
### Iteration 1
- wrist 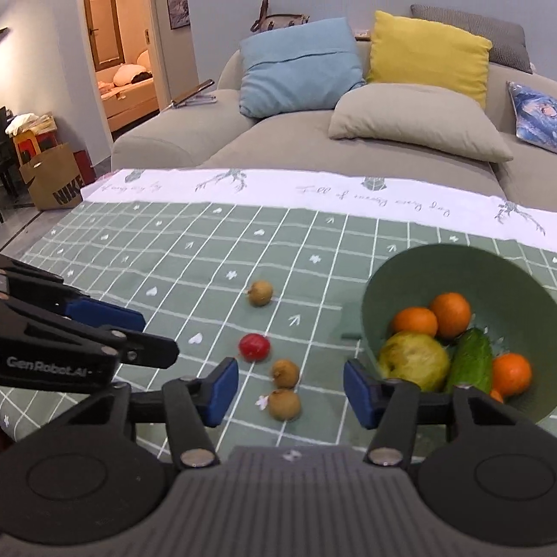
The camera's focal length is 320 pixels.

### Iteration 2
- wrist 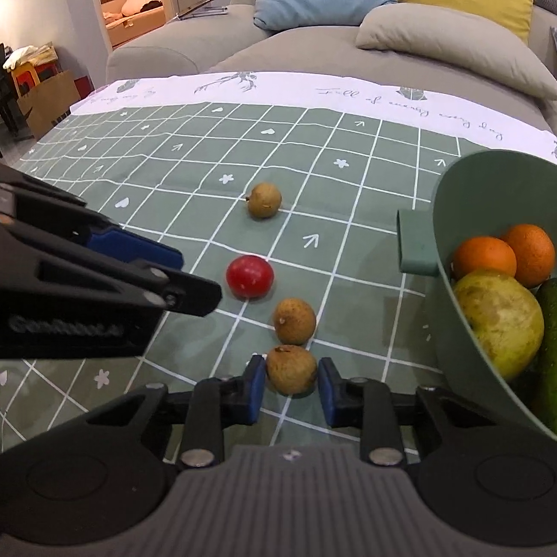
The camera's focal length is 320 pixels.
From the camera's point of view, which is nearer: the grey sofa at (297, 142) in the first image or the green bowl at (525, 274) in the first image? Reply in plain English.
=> In the comparison between the grey sofa at (297, 142) in the first image and the green bowl at (525, 274) in the first image, the closer to the camera is the green bowl.
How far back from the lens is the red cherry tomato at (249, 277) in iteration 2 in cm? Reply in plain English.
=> The depth of the red cherry tomato at (249, 277) in iteration 2 is 19.3 centimetres.
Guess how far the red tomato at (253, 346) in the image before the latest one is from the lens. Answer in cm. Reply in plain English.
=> Relative to the camera, the red tomato at (253, 346) in the image before the latest one sits at a depth of 29.5 centimetres.
